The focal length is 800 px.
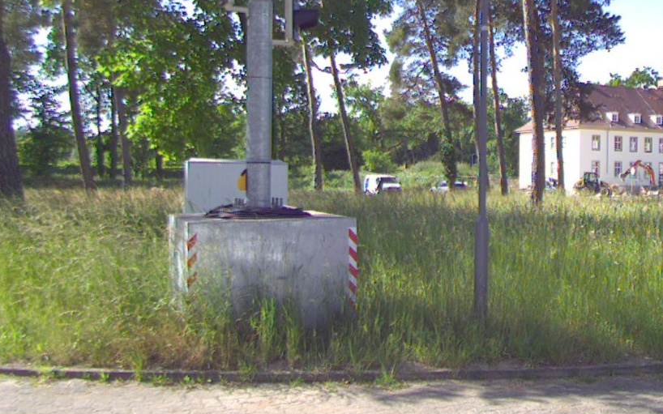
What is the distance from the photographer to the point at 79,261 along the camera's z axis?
6.71 metres

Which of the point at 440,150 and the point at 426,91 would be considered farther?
the point at 426,91

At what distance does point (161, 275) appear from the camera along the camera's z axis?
627 centimetres

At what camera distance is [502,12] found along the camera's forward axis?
50198 millimetres

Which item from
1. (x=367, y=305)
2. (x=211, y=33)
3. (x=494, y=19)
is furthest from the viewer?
(x=494, y=19)

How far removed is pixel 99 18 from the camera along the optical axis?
10.6 metres

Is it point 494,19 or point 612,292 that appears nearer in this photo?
point 612,292

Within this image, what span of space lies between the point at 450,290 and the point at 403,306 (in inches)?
16.3

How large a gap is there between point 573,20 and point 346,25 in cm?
3609

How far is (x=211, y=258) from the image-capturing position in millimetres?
6459

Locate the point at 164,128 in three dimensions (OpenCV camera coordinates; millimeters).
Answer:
(-4203, -1972, 21204)

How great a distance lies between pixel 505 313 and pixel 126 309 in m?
3.07

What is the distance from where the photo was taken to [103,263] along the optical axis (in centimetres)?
662

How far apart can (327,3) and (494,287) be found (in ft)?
48.4

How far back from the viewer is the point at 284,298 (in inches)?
259

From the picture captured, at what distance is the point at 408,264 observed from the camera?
8087 mm

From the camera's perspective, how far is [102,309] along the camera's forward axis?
6467mm

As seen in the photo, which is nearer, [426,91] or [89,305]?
[89,305]

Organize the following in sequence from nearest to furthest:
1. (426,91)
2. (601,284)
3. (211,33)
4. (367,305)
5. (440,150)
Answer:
(367,305)
(601,284)
(211,33)
(440,150)
(426,91)

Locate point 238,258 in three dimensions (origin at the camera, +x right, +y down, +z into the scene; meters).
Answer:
(-0.72, 0.39, 6.53)

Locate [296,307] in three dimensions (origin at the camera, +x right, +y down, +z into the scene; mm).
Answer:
(-269, 783, 6654)

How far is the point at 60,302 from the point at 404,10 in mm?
55249

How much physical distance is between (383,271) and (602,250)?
90.7 inches
